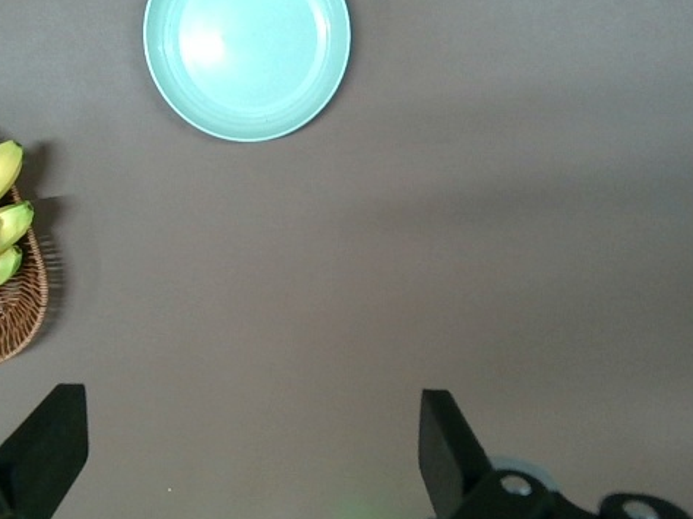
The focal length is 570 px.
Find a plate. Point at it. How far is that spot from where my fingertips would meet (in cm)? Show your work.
Where the fingertips would meet: at (254, 422), depth ≈ 16.4 cm
Plate: at (247, 19), depth ≈ 56.0 cm
Ahead = object depth - fingertip depth = 56.0 - 16.4 = 39.6 cm
Right of the fingertips ≈ -3.1 cm
Down from the fingertips ≈ -24.9 cm
Total distance = sqrt(ahead^2 + right^2 + down^2) = sqrt(39.6^2 + (-3.1)^2 + (-24.9)^2) = 46.9 cm
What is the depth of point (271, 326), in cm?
63.4
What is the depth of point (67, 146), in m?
0.59
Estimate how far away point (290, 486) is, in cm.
68.0
